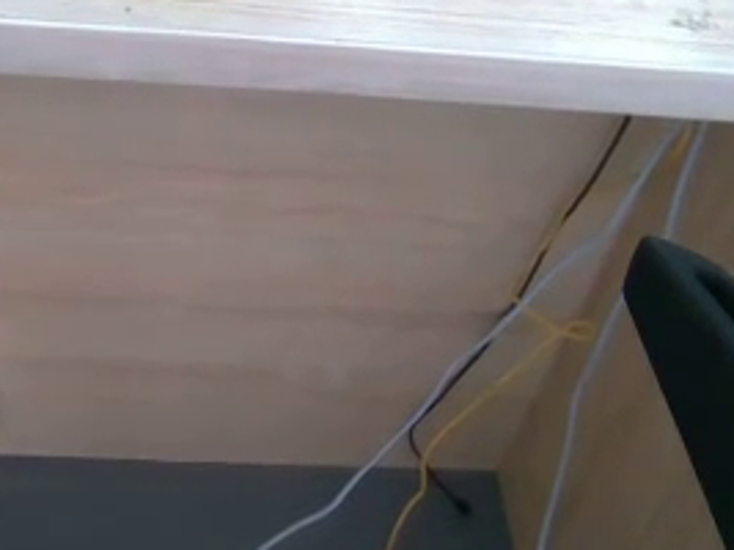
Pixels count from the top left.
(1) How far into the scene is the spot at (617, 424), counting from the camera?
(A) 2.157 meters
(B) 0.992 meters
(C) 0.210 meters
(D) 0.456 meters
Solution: B
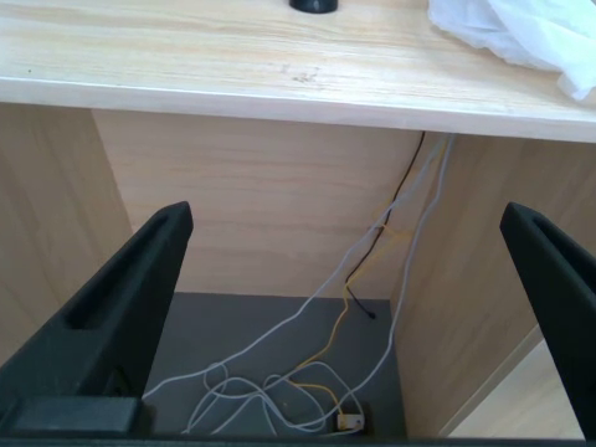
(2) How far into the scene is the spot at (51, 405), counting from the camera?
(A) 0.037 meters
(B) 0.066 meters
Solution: B
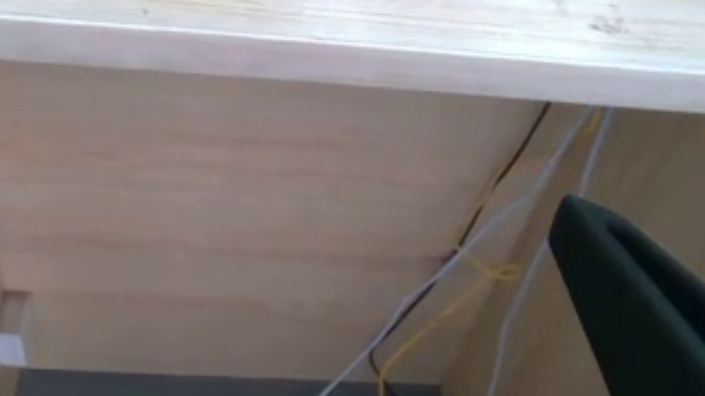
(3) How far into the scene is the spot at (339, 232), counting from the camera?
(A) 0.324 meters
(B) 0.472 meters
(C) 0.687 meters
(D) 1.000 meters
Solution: D
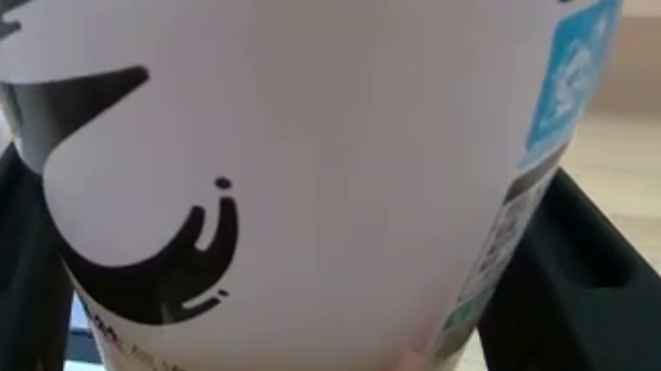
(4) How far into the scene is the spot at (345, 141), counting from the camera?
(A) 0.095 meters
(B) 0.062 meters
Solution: B
